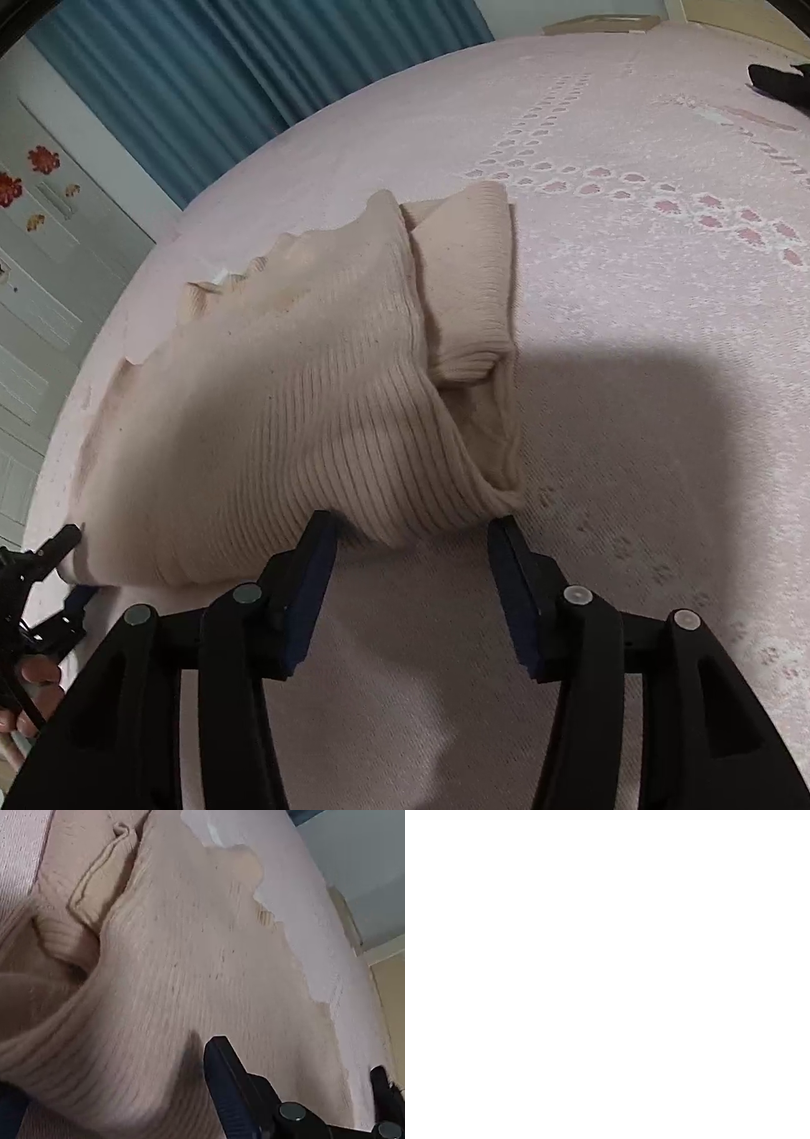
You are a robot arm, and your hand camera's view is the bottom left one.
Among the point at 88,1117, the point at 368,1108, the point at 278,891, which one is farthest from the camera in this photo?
the point at 368,1108

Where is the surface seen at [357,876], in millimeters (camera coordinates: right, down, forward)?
(1133, -654, 2262)

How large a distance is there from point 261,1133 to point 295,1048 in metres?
0.167

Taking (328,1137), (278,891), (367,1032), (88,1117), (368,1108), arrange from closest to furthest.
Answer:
(328,1137) → (88,1117) → (278,891) → (368,1108) → (367,1032)

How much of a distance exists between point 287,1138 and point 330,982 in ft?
2.075

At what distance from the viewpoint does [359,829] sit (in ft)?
6.595

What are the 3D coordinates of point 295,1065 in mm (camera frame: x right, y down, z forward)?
(64, 60, 224)

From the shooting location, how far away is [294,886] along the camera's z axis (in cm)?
70.1

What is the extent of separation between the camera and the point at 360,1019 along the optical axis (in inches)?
35.63

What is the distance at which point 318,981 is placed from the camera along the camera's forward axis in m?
0.557

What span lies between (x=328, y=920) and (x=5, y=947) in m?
1.017

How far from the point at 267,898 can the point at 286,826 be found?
2.653 feet

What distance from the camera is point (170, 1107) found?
0.367 feet

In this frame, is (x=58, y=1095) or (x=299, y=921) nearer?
(x=58, y=1095)

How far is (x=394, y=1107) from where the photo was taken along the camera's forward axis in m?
0.726

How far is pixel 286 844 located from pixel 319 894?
273 millimetres

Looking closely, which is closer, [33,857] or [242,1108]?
[242,1108]

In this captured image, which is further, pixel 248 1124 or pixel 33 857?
pixel 33 857

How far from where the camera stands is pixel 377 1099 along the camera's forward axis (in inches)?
30.84

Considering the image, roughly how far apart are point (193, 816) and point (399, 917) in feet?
7.040

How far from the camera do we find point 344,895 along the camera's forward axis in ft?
7.822

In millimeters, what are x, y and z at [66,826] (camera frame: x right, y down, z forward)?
(-63, -71, 149)

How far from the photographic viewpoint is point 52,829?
149 mm
